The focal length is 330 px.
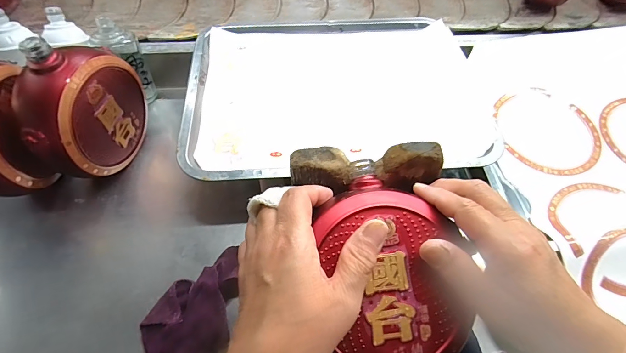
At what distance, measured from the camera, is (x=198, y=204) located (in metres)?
0.393

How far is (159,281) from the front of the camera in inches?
13.56

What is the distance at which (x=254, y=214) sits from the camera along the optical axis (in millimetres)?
248

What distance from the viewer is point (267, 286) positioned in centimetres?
20.1

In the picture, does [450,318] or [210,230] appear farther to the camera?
[210,230]

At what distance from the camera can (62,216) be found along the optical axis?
0.390 metres

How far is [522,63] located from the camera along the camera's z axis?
1.595 feet

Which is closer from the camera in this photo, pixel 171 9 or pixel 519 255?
pixel 519 255

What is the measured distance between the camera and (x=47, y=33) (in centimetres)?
41.6

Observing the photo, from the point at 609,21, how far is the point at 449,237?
582 millimetres

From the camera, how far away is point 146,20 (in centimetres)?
52.4

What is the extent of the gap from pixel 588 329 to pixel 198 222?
1.134 ft

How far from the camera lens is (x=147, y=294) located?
1.110 ft

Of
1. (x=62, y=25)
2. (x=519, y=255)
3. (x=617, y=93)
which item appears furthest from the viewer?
(x=617, y=93)

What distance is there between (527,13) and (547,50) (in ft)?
0.319

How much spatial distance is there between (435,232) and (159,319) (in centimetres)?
26.2

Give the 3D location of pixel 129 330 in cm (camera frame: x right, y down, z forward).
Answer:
(-17.7, 14.8, 32.1)

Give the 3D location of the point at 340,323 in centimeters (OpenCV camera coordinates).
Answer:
(1.6, 8.3, 18.9)

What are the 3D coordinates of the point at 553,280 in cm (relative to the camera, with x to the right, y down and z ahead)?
(14.3, 6.1, 19.8)

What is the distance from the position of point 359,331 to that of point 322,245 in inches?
2.43

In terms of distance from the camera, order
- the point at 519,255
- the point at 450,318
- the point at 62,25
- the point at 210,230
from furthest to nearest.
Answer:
the point at 62,25 > the point at 210,230 > the point at 450,318 > the point at 519,255

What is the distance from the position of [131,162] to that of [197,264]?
166 millimetres

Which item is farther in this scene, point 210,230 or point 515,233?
point 210,230
